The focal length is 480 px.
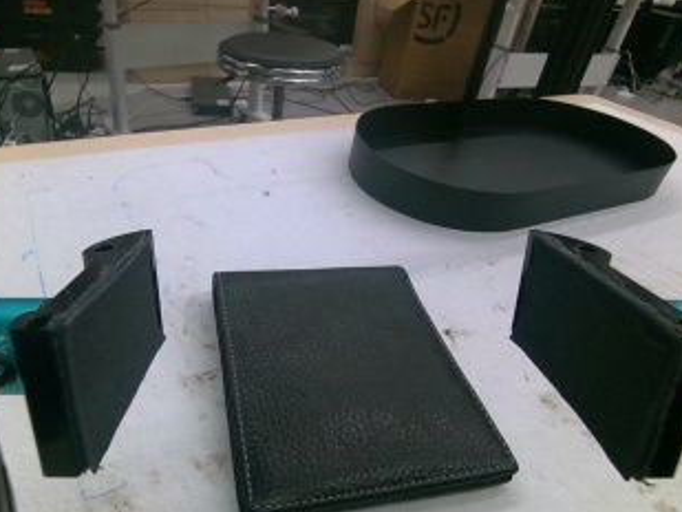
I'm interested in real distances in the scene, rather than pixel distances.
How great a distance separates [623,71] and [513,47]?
183.6 cm

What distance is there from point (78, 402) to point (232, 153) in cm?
32.2

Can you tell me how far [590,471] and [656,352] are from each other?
0.146 metres

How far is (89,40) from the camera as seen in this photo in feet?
7.410

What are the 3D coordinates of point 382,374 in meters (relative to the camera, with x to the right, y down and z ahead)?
(0.016, 0.047, 0.195)

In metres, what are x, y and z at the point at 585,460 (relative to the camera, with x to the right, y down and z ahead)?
(0.095, 0.080, 0.196)

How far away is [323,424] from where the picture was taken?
17.2cm

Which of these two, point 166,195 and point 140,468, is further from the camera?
point 166,195

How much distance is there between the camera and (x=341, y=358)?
7.77 inches

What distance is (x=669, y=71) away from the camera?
12.001 ft

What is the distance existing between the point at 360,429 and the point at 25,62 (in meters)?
1.592

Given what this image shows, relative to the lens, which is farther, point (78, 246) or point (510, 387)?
point (78, 246)

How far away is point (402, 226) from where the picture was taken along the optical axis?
0.318 meters

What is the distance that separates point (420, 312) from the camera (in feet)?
0.755

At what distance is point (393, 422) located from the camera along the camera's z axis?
178 millimetres

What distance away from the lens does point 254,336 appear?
198 mm

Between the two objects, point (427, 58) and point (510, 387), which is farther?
point (427, 58)

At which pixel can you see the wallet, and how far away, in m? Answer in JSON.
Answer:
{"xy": [356, 387], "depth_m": 0.188}
